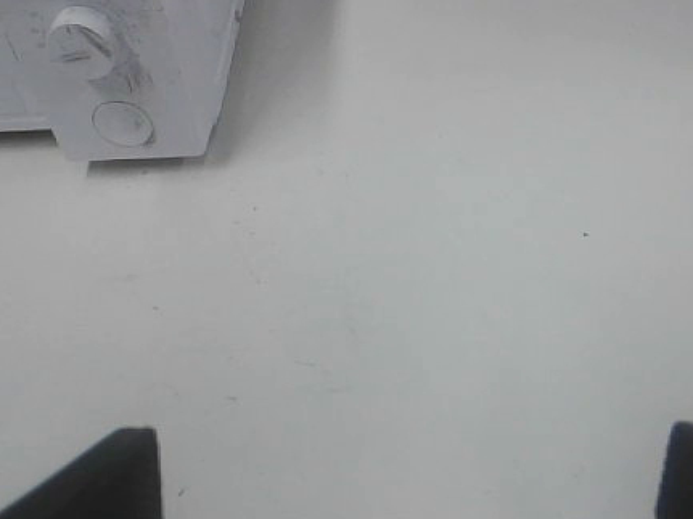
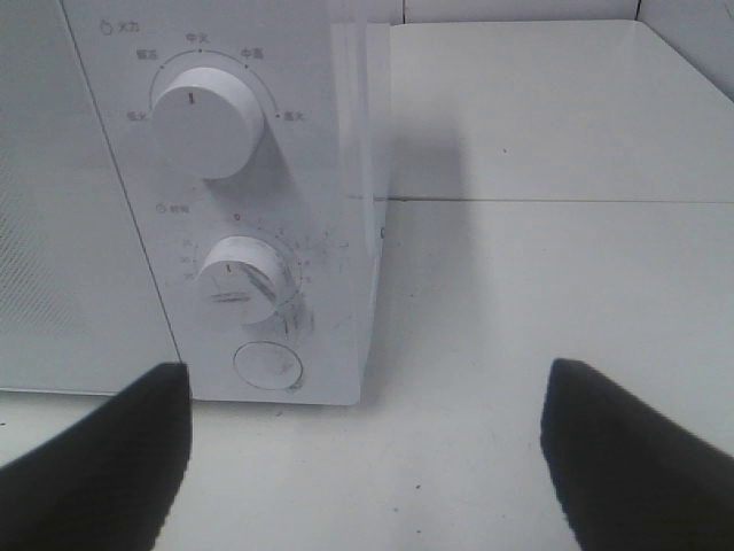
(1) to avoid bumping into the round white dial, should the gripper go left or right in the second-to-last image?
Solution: Right
